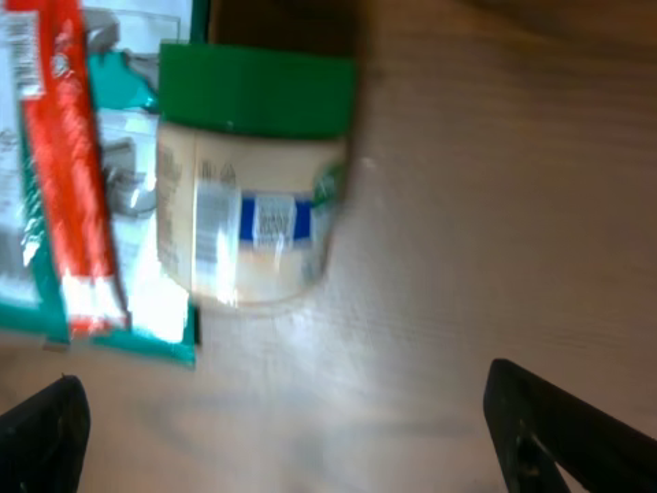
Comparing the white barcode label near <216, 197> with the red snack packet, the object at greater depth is the red snack packet.
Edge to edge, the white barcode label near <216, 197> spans 14 mm.
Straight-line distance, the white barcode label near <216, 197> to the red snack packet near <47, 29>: 110 mm.
